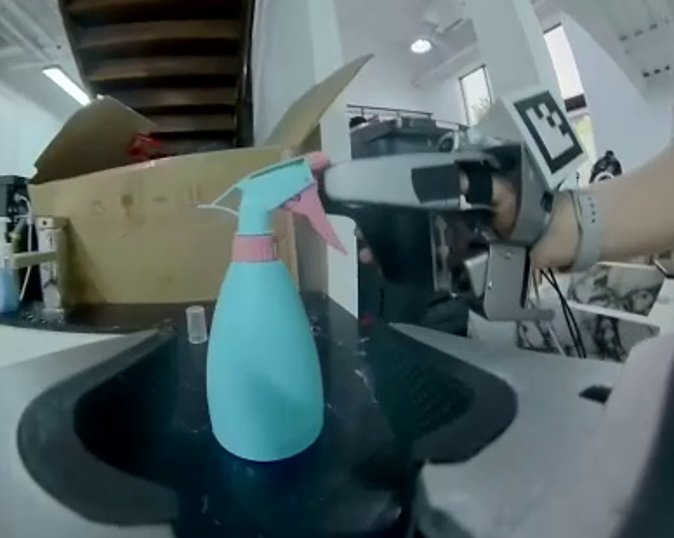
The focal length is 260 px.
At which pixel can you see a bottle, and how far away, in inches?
<264, 363>, 5.8 in
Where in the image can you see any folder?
I can't tell, because I don't see any folder.
